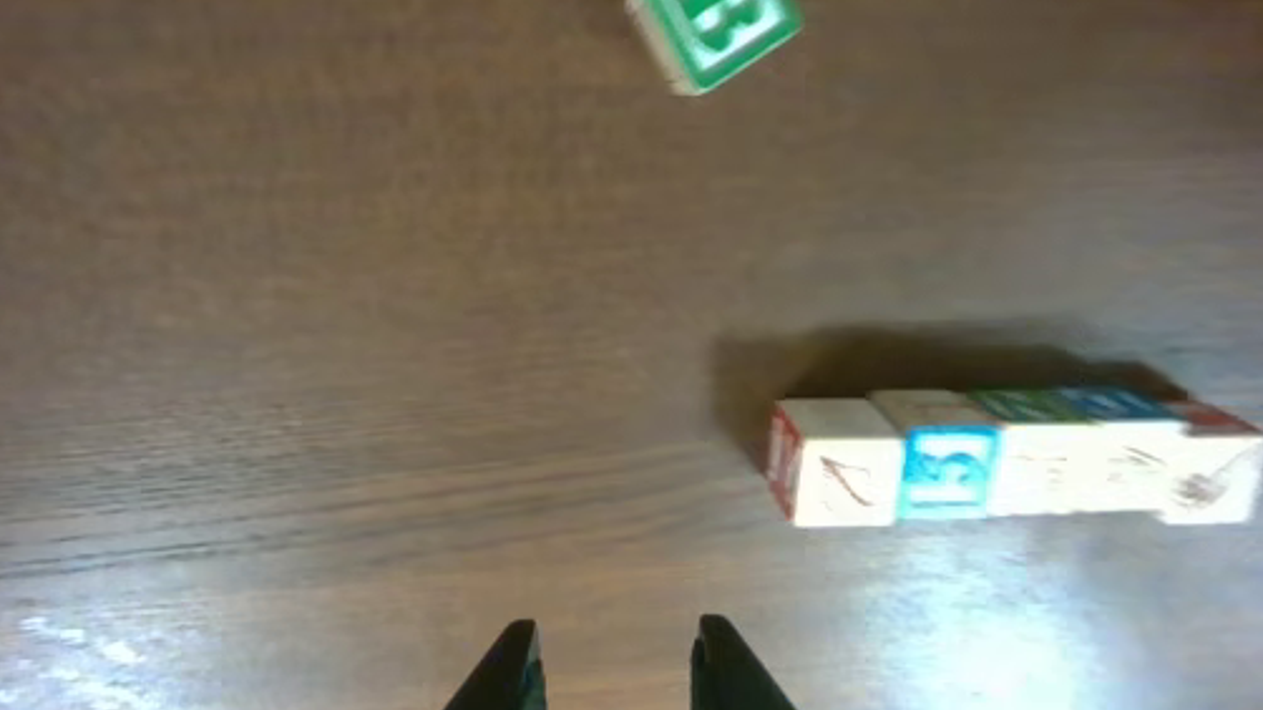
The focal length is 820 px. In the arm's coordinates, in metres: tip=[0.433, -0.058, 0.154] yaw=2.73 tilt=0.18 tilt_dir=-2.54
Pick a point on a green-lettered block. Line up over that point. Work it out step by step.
Green-lettered block: at (710, 3)
Where the gripper would land: (572, 326)
Offset right in the picture ≈ 0.032 m
Offset up in the picture ≈ 0.087 m
Picture right, in the arm's axes = (cos(yaw), sin(yaw)) = (cos(2.73), sin(2.73)) = (-0.916, 0.400)
Picture up, in the arm's axes = (-sin(yaw), cos(yaw)) = (-0.400, -0.916)
Move = offset right × picture right + offset up × picture up = 0.032 × (-0.916, 0.400) + 0.087 × (-0.400, -0.916) = (-0.064, -0.067) m
Target = tip + move = (0.433, -0.058) + (-0.064, -0.067) = (0.369, -0.125) m
Length of the move = √((-0.064)² + (-0.067)²) = 0.093 m
Lined up already (within 0.02 m)? 0.093 ≥ 0.02, so no
